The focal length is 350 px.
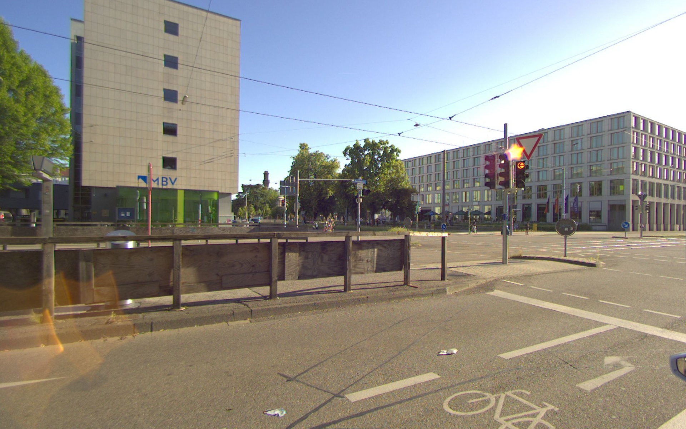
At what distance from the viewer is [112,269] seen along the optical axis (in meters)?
4.69

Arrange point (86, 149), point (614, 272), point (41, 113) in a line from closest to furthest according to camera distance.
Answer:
point (614, 272) → point (41, 113) → point (86, 149)

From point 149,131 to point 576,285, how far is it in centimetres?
3771

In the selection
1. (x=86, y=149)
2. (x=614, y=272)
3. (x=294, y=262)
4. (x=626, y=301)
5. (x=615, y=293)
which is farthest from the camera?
(x=86, y=149)

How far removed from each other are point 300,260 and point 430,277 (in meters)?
3.34

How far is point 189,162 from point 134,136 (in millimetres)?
5305

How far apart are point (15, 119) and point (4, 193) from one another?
46063mm

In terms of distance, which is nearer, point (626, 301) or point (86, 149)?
point (626, 301)

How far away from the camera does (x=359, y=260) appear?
670 centimetres

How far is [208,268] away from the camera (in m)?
5.31

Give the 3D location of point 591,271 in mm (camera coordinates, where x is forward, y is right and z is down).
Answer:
(9765, 6833, 1454)

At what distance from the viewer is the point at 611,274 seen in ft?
31.1

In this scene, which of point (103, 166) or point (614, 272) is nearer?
point (614, 272)

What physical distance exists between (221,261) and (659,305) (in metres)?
7.63

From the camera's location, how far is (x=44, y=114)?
29966mm

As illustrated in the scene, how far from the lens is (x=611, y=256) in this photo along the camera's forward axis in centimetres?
1377

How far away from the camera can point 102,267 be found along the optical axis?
4.63 m

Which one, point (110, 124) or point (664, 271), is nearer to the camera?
point (664, 271)

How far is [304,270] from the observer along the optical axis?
614 centimetres

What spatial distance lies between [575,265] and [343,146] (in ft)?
190

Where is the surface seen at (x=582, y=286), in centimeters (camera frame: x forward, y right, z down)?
(783, 528, 149)

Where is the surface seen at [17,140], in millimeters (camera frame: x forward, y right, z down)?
(25684, -23981, -5346)

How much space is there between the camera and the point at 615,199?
71321 mm
